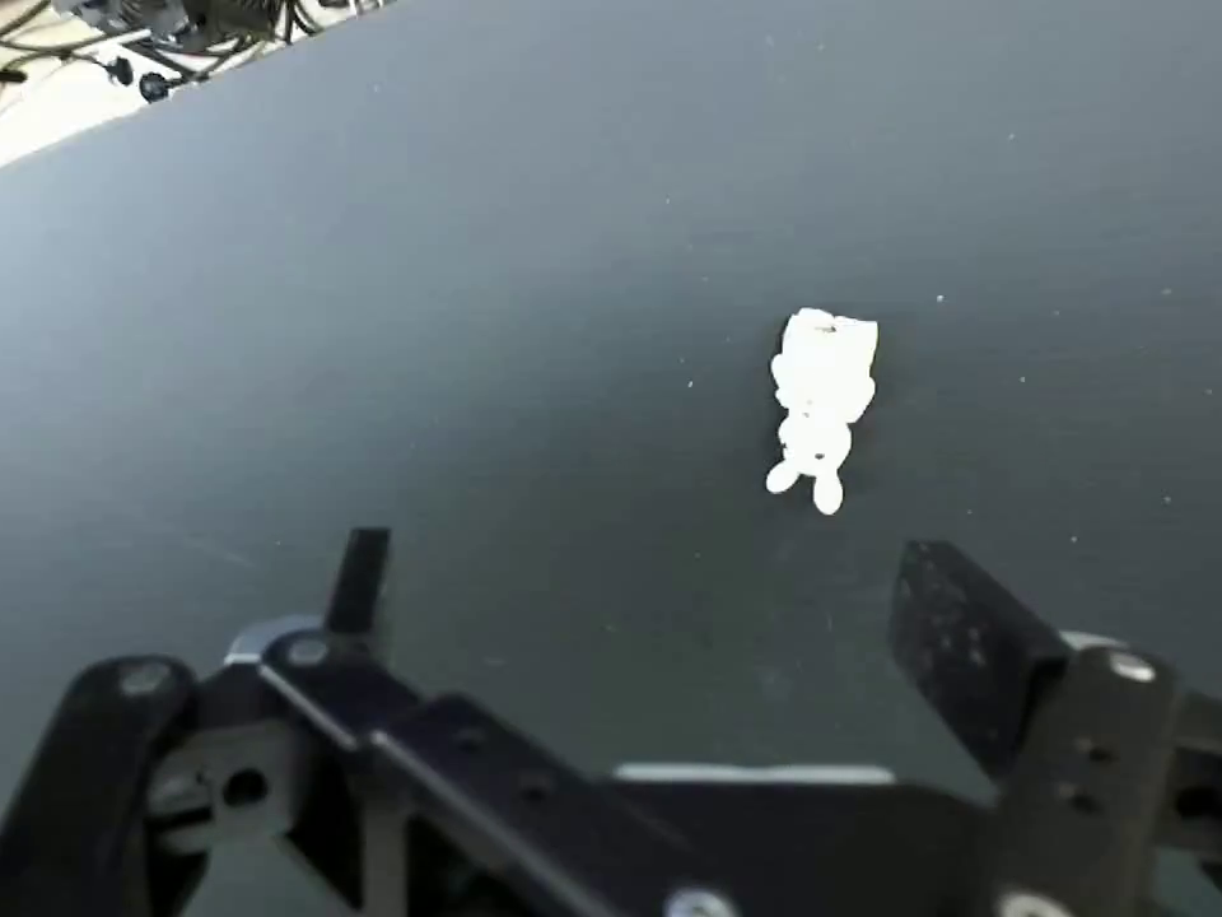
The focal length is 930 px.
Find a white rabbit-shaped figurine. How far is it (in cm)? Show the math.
Pixel: (828, 354)
Edge pixels: (816, 505), (826, 312)
Size in pixels = √((826 − 816)² + (505 − 312)²) = 193 px
Physical size ≈ 9.7 cm
Depth = focal length × physical size / size in pixels = 930 × 9.7 / 193 = 46.7 cm
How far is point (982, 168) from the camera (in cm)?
42.2
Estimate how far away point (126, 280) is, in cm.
47.2
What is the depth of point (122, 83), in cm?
116.2
